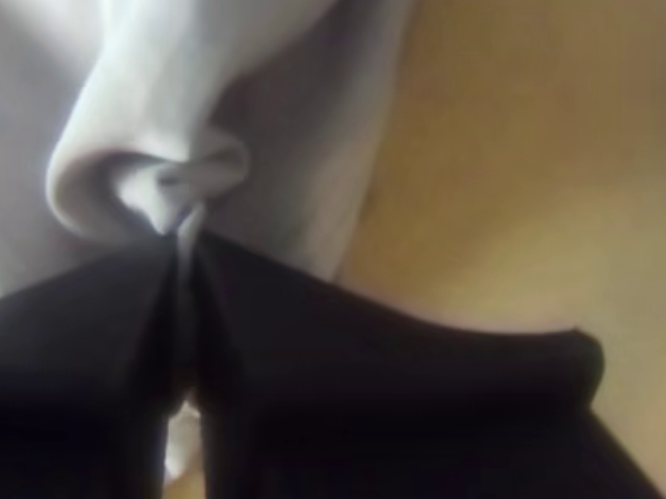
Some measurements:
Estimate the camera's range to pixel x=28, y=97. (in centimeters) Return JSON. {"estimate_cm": 12.8}
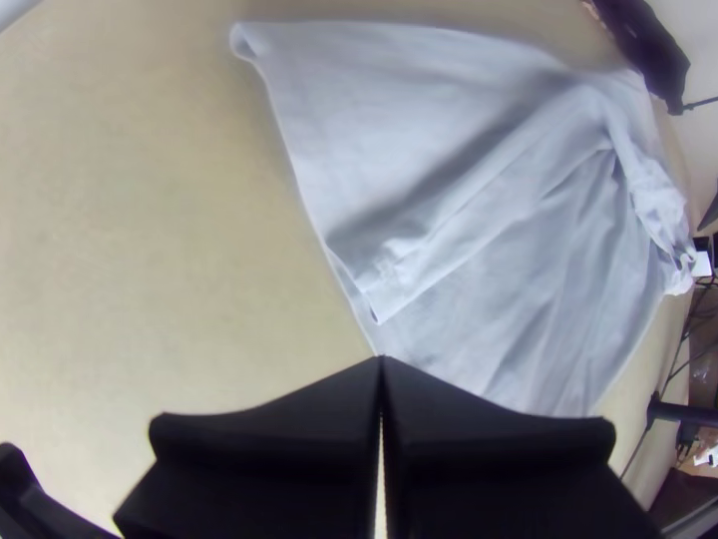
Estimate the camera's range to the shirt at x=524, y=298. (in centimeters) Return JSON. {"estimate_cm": 23.4}
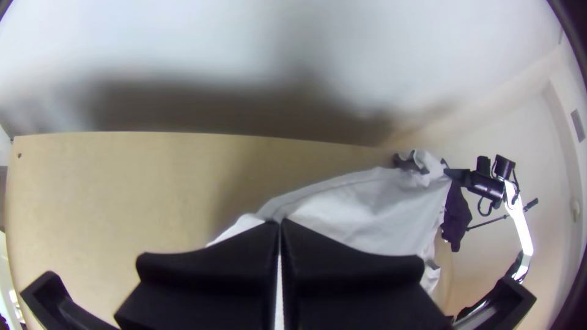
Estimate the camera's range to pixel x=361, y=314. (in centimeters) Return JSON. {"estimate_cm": 3.3}
